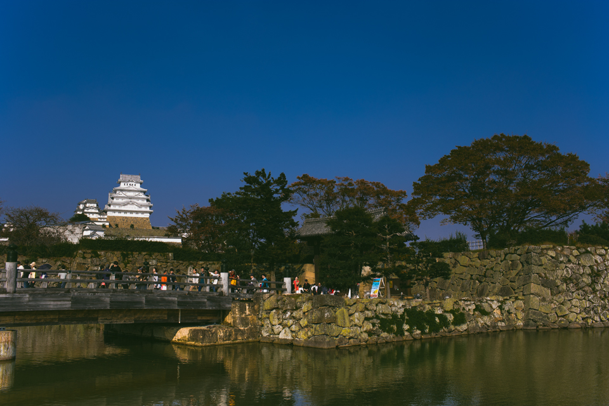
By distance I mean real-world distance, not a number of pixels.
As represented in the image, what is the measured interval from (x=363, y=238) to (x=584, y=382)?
1198 cm

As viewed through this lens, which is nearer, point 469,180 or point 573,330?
point 573,330

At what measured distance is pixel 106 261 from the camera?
29.7 m

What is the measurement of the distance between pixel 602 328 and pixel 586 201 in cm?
772

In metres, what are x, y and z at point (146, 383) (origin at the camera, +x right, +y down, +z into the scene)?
(-3.58, 4.09, 10.66)

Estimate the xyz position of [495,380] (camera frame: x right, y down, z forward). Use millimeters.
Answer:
(4275, 3990, 10562)

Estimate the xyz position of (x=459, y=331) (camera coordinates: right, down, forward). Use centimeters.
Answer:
(647, 536, 1966)

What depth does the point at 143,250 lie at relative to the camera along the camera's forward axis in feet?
102

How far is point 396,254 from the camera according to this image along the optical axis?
2319 centimetres

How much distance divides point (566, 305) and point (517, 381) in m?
14.9

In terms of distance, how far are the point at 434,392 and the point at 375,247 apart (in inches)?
549

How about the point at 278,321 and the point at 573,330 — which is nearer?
the point at 278,321

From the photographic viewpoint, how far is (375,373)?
1159cm

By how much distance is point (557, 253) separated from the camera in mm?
23328

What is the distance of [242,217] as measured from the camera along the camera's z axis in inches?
1152

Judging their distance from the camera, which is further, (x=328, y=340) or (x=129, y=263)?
(x=129, y=263)

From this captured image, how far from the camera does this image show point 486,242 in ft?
90.1

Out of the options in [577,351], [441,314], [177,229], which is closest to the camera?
[577,351]

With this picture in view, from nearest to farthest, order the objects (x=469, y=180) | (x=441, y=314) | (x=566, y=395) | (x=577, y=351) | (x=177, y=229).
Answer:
(x=566, y=395) → (x=577, y=351) → (x=441, y=314) → (x=469, y=180) → (x=177, y=229)

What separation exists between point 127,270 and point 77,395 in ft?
69.9

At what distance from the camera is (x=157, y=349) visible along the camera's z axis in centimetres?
1606

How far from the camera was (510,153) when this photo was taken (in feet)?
92.2

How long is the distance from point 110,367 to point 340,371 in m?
6.19
